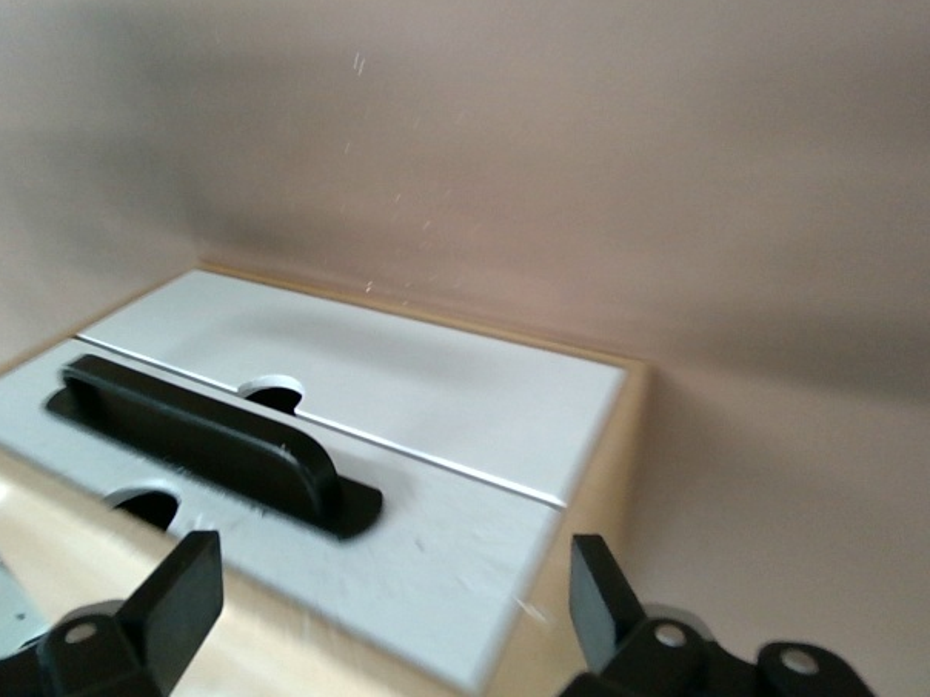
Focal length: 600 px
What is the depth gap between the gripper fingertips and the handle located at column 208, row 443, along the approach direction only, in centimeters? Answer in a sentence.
Depth-wise, along the approach, the handle located at column 208, row 443 lies in front of the fingers by 10.3 cm.

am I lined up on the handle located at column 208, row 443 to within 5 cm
nope

